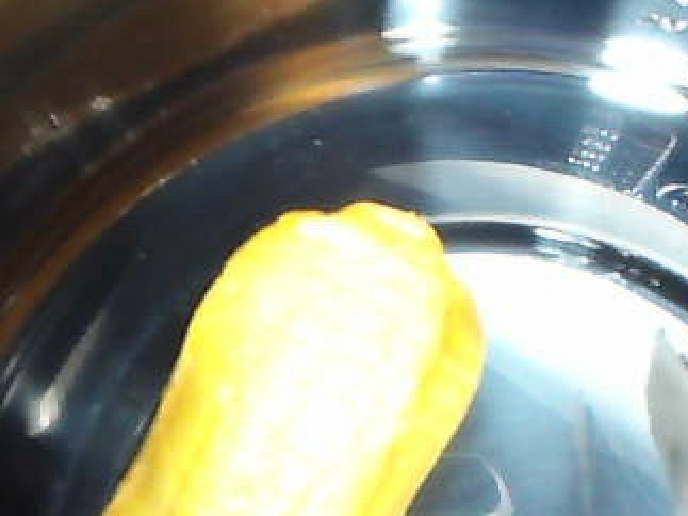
**Where is the corn left-right relative to the gripper fingers, and how far (millimeters)? No need to be exact.**
6 to the left

**What depth does the camera see the corn at (millimeters)? No need to be exact. Just the number.**
126

